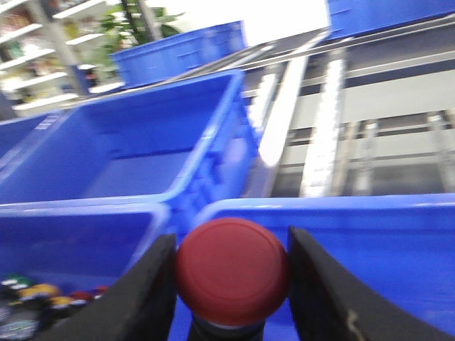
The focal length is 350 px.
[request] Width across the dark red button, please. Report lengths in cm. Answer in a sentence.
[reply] The dark red button has a width of 3.1 centimeters.
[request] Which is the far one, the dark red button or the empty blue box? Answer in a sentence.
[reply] Of the dark red button and the empty blue box, the one farther from the camera is the empty blue box.
